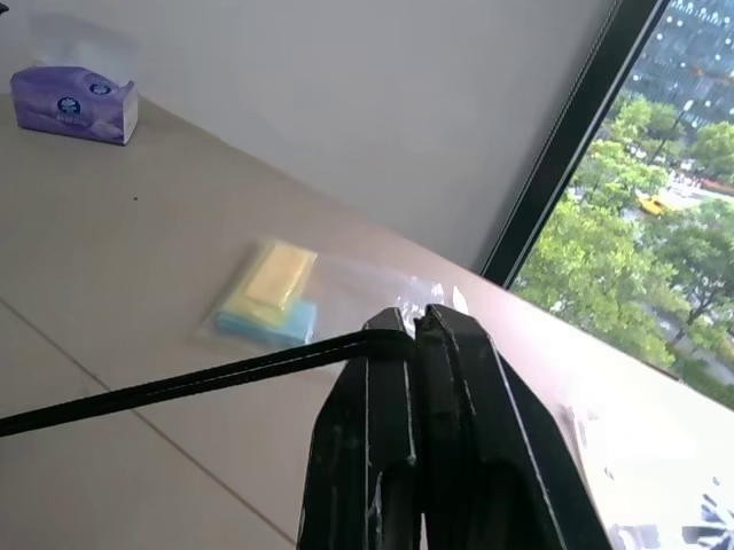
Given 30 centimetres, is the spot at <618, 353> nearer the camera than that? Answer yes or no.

No.

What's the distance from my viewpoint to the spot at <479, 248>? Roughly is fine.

About 88 centimetres.

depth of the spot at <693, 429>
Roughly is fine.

About 45 centimetres.

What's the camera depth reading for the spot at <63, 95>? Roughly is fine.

About 53 centimetres.

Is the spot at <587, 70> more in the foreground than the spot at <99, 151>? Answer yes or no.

No.

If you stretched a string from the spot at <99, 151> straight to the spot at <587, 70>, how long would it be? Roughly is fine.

About 75 centimetres.

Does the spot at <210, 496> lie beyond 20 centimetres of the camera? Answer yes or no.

Yes.

